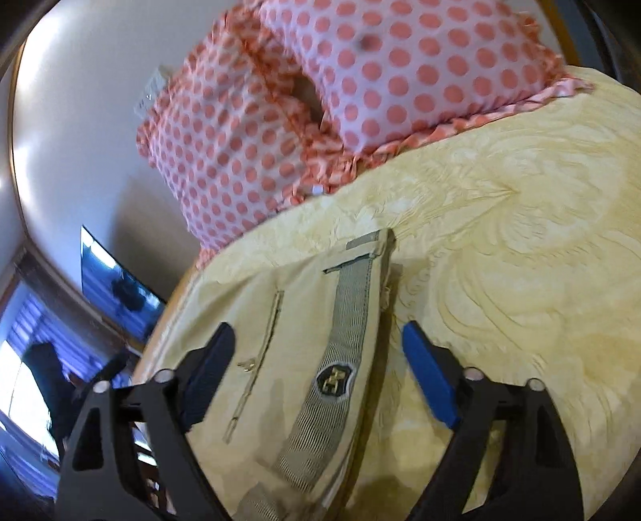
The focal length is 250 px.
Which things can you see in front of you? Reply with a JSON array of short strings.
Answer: ["polka-dot pillows", "yellow patterned bedding", "folded beige fabric item with a grey stripe", "wall-mounted screen", "window with curtains", "black gripper jaws"]
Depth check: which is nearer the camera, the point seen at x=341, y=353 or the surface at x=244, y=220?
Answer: point seen at x=341, y=353
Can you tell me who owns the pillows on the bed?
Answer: No, I can't tell who owns the pillows just from what I see.
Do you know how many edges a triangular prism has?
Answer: Nine edges
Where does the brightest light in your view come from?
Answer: The window at the lower left
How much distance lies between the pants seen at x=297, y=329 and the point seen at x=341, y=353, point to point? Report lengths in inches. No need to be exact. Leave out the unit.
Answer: 2
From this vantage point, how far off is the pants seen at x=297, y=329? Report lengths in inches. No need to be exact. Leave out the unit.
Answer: 7
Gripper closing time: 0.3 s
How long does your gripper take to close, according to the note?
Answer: The note gives a gripper closing time of 0.3 s.
